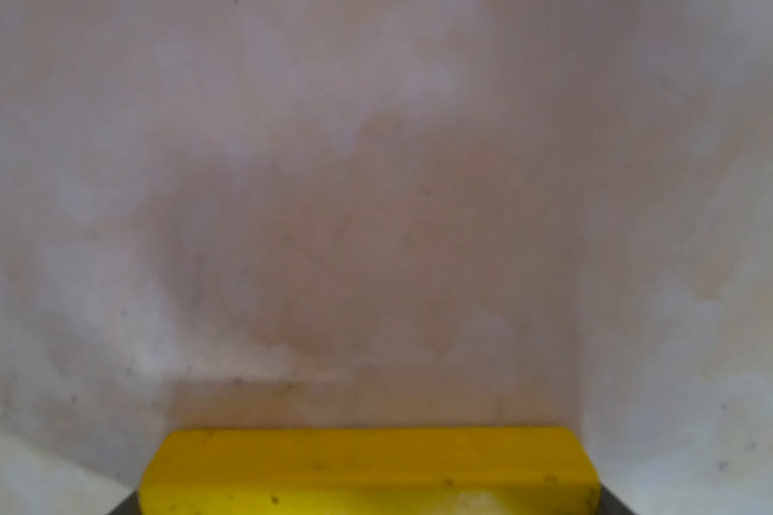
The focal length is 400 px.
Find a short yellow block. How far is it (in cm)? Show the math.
Location: (269, 509)
Endpoints: (142, 510), (595, 506)
Apparent size = √((595 - 142)² + (510 - 506)²) = 453 px
Real size ≈ 9.2 cm
Depth = focal length · real size / apparent size = 400 · 9.2 / 453 = 8.1 cm
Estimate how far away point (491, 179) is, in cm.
7.3
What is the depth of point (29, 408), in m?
0.088
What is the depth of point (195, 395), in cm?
8.8
